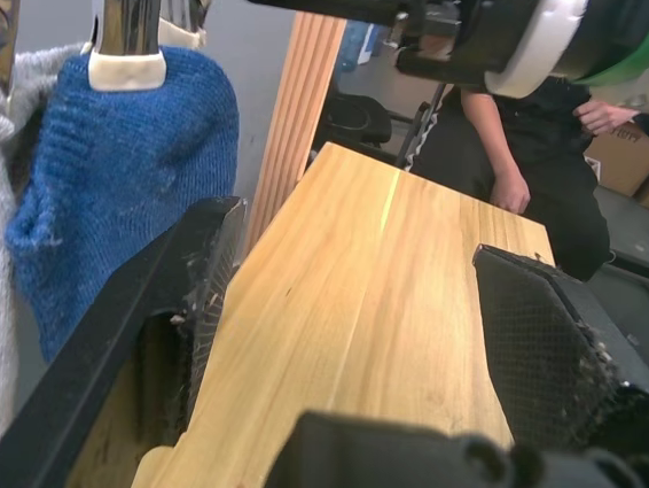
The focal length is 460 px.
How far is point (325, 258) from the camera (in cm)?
36.1
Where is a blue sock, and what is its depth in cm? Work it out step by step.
Location: (124, 160)
Edge pixels: (11, 255), (216, 65)
Apparent size = √((216 − 11)² + (255 − 65)²) = 280 px
Real size ≈ 5.7 cm
Depth = focal length × real size / apparent size = 460 × 5.7 / 280 = 9.4 cm
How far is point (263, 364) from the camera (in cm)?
27.2
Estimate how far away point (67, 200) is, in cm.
9.2
